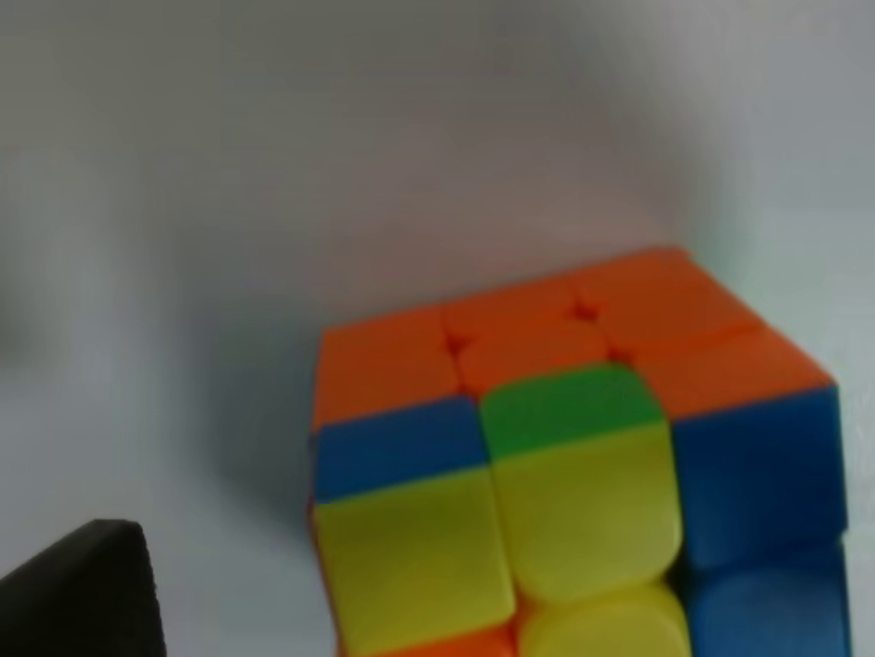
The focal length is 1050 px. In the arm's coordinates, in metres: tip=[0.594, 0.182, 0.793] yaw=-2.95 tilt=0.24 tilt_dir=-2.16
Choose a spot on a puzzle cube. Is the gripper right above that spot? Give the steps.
Puzzle cube: pixel (578, 509)
Spot straight below the gripper: (587, 584)
Offset right in the image ≈ -0.003 m
Offset up in the image ≈ 0.013 m
Image right, in the arm's axes = (cos(yaw), sin(yaw)) = (cos(-2.95), sin(-2.95)) = (-0.982, -0.190)
Image up, in the arm's axes = (-sin(yaw), cos(yaw)) = (0.190, -0.982)
Move = offset right · image right + offset up · image up = -0.003 · (-0.982, -0.190) + 0.013 · (0.190, -0.982) = (0.005, -0.012) m
Target = tip + move = (0.594, 0.182) + (0.005, -0.012) = (0.599, 0.170) m
Distance to move = √(0.005² + (-0.012)²) = 0.013 m
Lined up (within 0.02 m)? 0.013 < 0.02, so yes
